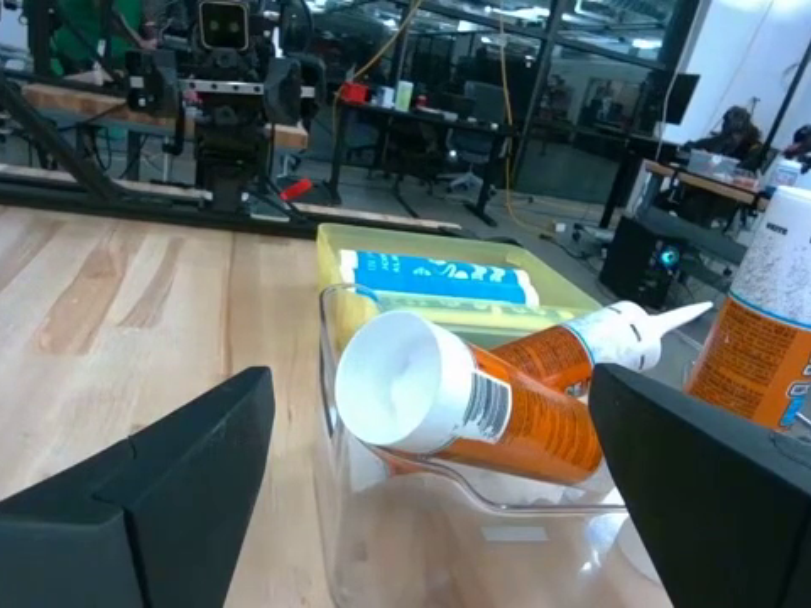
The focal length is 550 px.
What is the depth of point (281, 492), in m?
0.312
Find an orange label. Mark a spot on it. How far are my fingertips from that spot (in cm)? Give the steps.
Where the fingertips would meet: pixel (445, 391), depth ≈ 10.9 cm
Orange label: pixel (548, 450), depth ≈ 22.8 cm
Forward = object depth - fingertip depth = 22.8 - 10.9 = 11.9 cm
Right of the fingertips ≈ 5.4 cm
Down from the fingertips ≈ 4.5 cm
Straight-line distance = sqrt(forward^2 + right^2 + down^2) = sqrt(11.9^2 + 5.4^2 + 4.5^2) = 13.8 cm
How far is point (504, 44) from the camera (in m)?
4.502
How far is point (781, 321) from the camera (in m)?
0.241
